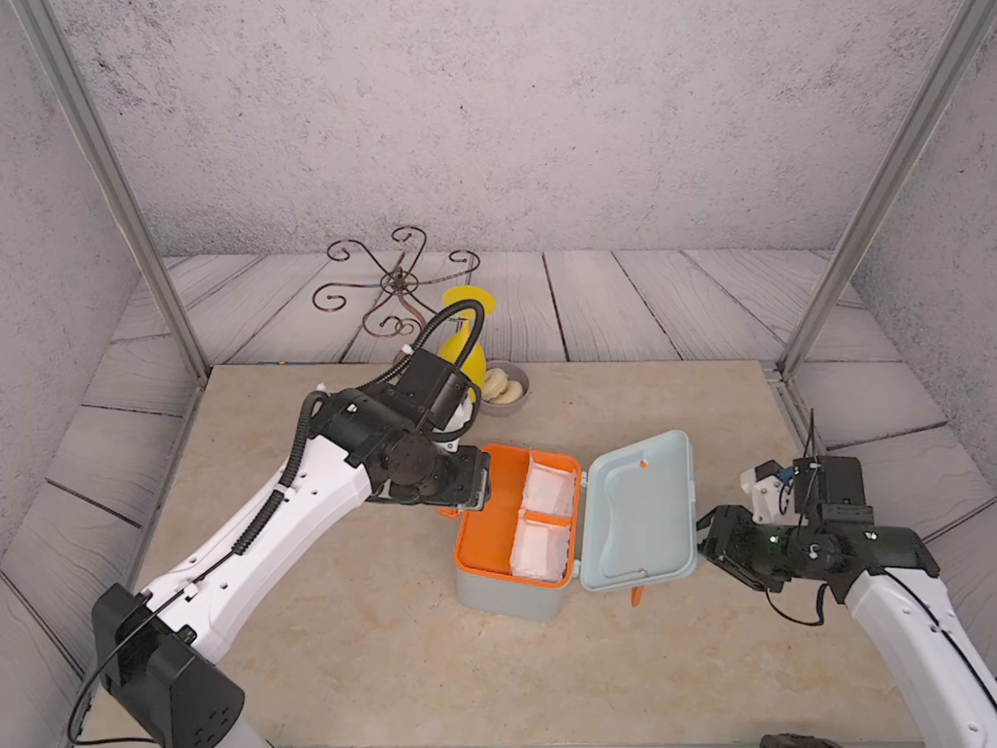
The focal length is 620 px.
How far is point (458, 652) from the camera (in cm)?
88.1
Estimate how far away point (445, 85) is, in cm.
87.8
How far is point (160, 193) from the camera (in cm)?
98.8
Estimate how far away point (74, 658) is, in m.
0.88
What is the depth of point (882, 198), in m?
0.97
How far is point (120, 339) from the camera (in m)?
1.00
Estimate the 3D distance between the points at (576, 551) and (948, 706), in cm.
44.1
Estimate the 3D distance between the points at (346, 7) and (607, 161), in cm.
42.7
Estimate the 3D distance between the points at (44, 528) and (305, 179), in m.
0.62
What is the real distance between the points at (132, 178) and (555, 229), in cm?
67.7
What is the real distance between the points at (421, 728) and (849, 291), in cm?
99.9
